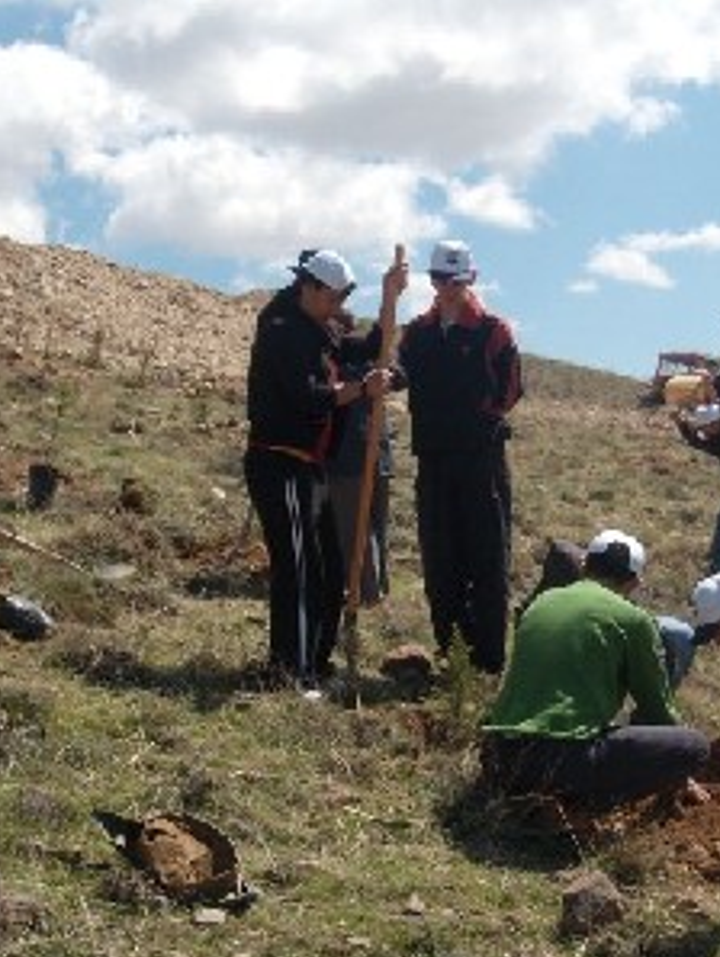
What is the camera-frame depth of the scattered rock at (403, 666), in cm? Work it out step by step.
Opposite edges: (379, 666), (433, 666)
Real size across the view ≈ 24.5 cm
Apparent size = 433 − 379 = 54 px
Focal length ≈ 1610 px
Distance = focal length × real size ÷ apparent size = 1610 × 24.5 ÷ 54 = 730.5 cm
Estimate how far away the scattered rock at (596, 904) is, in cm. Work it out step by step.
Opposite edges: (560, 904), (625, 904)
Real size across the view ≈ 18.8 cm
Apparent size = 625 − 560 = 65 px
Distance = focal length × real size ÷ apparent size = 1610 × 18.8 ÷ 65 = 465.7 cm
